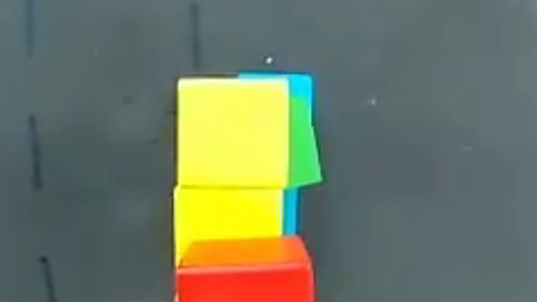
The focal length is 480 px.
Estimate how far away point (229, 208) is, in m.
0.132
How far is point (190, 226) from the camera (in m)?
0.132
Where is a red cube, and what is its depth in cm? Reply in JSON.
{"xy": [244, 289], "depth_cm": 9.9}
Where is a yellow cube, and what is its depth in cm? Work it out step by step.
Location: (231, 116)
Edge pixels: (179, 132), (287, 132)
Apparent span = 287 − 179 = 108 px
Actual span ≈ 3.0 cm
Distance from the camera = focal length × actual span / apparent span = 480 × 3.0 / 108 = 13.3 cm
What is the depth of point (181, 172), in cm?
13.2
